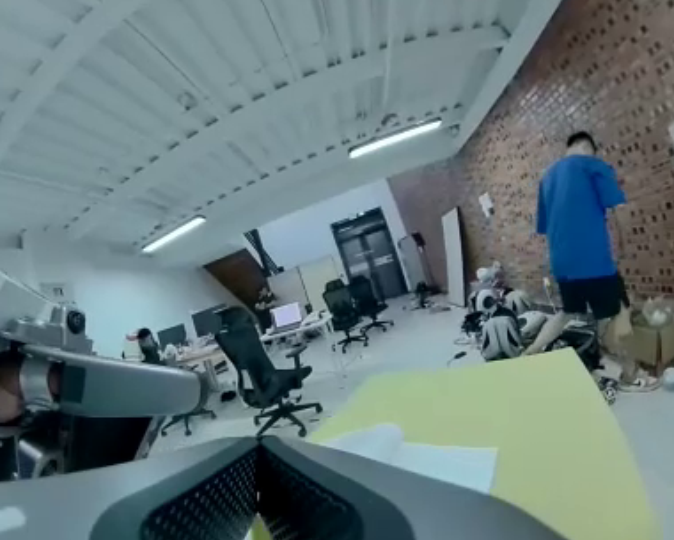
### distance camera the surface at 155,288
Answer in a sentence.
Measured from the camera, the surface at 155,288 is 4.03 m away.

### Need to know if the surface at 513,301 is further from the camera than the surface at 300,64.
yes

### How much farther from the viewer is the surface at 438,123 than the surface at 245,352? Answer in a sentence.
In this image, the surface at 438,123 is behind the surface at 245,352 by roughly 1.27 m.

### hey which is further back, the surface at 77,450 or the surface at 428,80
Answer in a sentence.
Of the surface at 77,450 and the surface at 428,80, the one farther from the camera is the surface at 428,80.

### What is the direct line distance between the surface at 438,123 and the surface at 155,288? Answer in a sentence.
Going straight from the surface at 438,123 to the surface at 155,288 covers 4.96 m.

